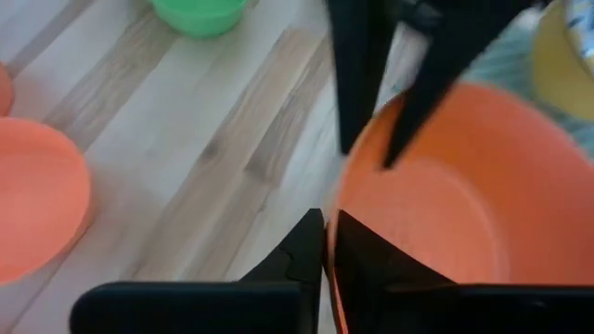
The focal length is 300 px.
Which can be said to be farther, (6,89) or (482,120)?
(6,89)

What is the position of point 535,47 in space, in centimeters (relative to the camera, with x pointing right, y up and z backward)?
(17.7, 9.1, -22.2)

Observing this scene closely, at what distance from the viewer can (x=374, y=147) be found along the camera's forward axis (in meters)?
0.117

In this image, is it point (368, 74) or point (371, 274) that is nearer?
point (371, 274)

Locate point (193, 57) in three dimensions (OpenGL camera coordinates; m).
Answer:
(-0.113, 0.122, -0.324)

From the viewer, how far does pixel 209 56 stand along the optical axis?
32.8 cm

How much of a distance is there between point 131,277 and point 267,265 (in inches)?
9.52

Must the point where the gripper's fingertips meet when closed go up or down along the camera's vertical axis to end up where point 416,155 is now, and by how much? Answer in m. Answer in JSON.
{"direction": "up", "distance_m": 0.025}

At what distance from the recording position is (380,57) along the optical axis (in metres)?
0.105

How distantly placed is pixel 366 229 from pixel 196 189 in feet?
0.756

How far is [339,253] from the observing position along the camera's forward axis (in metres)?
0.089

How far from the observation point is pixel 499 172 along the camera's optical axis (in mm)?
128

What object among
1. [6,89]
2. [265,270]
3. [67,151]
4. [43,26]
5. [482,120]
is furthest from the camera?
[43,26]

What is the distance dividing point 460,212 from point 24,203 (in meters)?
0.320

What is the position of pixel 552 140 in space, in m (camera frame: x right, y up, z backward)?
(0.098, 0.011, -0.115)

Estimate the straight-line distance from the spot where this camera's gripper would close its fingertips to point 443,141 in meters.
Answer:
0.064

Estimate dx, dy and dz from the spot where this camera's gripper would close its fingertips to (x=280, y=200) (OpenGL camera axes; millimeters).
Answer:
(-28, -12, -192)

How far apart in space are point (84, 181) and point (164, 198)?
6.6 cm

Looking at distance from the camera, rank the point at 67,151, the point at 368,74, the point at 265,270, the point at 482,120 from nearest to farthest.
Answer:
the point at 265,270 → the point at 368,74 → the point at 482,120 → the point at 67,151

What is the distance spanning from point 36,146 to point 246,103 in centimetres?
18.4

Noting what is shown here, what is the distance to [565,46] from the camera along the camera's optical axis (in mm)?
192

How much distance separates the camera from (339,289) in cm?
9.0

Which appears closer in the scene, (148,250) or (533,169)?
(533,169)

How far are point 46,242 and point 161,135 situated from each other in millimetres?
127

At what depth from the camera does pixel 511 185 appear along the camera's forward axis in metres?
0.129

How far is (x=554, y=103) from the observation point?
215 mm

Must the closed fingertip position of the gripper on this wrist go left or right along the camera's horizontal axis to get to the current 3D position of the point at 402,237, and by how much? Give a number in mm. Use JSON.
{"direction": "right", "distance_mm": 34}
